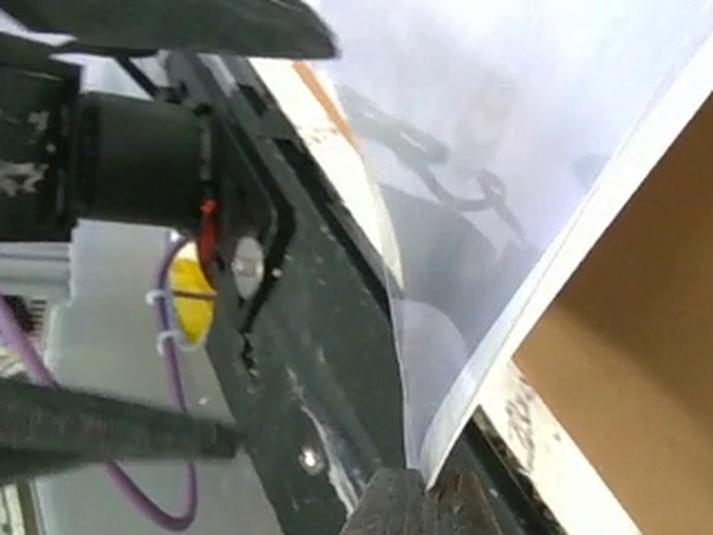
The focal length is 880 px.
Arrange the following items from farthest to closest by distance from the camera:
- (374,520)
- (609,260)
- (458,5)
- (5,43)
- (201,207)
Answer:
(201,207)
(5,43)
(458,5)
(609,260)
(374,520)

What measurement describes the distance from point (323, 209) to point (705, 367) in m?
0.213

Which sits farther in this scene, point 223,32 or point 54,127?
point 54,127

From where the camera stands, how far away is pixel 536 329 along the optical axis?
0.780 ft

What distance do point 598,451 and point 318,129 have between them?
20.4cm

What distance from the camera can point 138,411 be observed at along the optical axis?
0.484 ft

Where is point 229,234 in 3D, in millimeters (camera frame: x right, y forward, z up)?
(-60, 440, 15)

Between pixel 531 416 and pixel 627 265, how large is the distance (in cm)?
5.7

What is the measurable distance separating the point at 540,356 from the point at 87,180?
268mm

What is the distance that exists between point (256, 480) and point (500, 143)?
226 mm

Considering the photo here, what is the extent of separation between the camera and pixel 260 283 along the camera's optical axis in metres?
0.403

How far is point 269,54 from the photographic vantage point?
0.180 m

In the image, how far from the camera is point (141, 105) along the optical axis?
17.69 inches

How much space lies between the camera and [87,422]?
0.144m

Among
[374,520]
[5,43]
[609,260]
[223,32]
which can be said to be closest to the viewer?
[374,520]

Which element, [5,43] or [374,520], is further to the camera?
[5,43]

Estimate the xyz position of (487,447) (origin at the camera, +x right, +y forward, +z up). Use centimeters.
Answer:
(4.0, 26.3, -5.5)

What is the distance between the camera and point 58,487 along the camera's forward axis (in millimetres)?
816

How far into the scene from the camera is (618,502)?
8.00 inches

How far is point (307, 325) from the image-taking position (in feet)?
1.225

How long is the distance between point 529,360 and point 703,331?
0.062 m

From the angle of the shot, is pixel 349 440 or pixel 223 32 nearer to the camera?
pixel 223 32

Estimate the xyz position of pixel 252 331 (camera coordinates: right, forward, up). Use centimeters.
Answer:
(-4.8, 41.9, -3.1)
